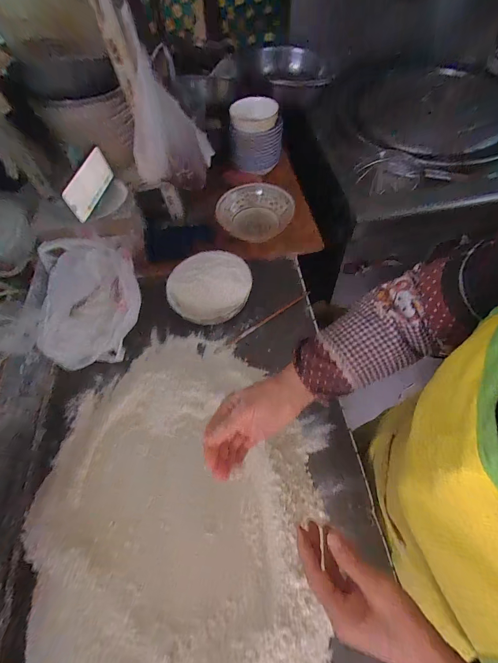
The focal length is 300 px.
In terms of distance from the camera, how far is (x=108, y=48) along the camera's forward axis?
52.1 cm

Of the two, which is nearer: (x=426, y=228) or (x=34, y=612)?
(x=34, y=612)

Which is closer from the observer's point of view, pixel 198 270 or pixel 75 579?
pixel 75 579

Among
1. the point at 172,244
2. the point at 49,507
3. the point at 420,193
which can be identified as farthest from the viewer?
the point at 420,193

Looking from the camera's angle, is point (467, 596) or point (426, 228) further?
point (426, 228)

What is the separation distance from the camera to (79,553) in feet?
1.520

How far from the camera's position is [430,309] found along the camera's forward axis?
1.178 ft

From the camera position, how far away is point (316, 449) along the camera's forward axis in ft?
1.805

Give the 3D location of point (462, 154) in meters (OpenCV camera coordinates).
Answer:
(0.753, -0.624, 1.073)

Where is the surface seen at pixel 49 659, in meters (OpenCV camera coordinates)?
(-0.267, 0.440, 0.407)

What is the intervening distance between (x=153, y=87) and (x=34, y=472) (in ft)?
2.472

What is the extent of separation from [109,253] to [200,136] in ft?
1.128

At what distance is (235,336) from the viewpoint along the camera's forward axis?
0.683 m

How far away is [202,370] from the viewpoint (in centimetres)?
61.5

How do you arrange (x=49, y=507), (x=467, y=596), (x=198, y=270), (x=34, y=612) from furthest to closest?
1. (x=198, y=270)
2. (x=49, y=507)
3. (x=34, y=612)
4. (x=467, y=596)

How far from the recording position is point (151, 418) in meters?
0.566

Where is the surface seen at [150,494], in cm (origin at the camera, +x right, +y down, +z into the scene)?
(-16.5, 27.4, 51.3)

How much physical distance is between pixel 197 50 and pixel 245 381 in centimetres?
141.7

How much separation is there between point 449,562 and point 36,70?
89.2 cm

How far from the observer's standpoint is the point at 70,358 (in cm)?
61.7

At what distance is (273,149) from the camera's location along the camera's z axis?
83.3 centimetres

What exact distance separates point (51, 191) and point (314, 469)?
0.826m

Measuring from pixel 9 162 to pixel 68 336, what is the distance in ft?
1.271
